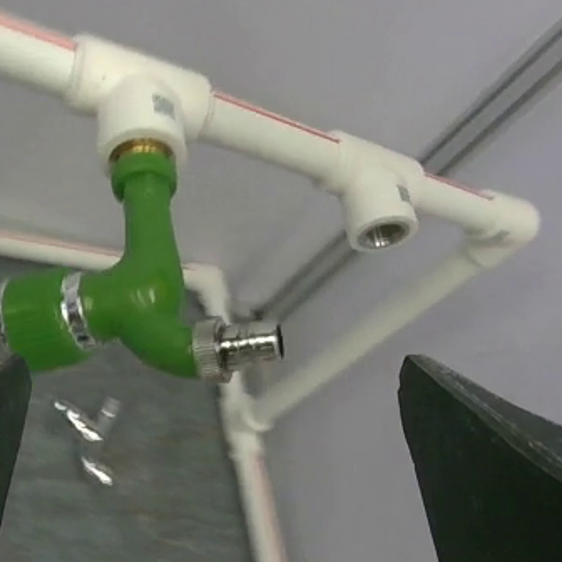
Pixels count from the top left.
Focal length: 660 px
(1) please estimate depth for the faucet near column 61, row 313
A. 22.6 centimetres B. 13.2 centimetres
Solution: A. 22.6 centimetres
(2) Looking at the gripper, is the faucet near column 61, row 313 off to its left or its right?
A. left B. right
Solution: A. left
